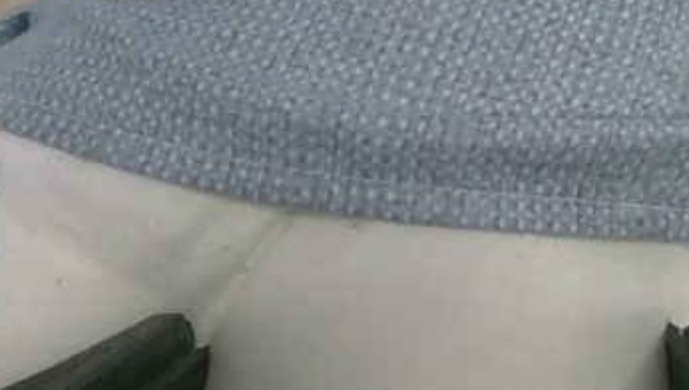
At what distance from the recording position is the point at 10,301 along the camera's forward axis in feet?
0.50

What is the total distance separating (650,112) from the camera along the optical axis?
0.15 metres

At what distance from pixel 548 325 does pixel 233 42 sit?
0.07 m

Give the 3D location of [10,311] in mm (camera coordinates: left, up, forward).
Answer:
(55, -20, 152)

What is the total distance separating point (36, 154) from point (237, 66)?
3.8 centimetres

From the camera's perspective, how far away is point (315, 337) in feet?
0.49

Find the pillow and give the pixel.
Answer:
[660, 8]

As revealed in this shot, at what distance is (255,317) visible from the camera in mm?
151

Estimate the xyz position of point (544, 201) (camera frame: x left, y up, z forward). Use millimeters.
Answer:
(-37, -1, 152)

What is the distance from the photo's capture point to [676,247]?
0.508 ft

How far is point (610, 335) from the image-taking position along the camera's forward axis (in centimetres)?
14.9

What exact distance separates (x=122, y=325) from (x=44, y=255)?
0.02 m

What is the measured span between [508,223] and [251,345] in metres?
0.05

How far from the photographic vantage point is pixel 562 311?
0.15m

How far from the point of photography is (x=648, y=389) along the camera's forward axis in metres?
0.15
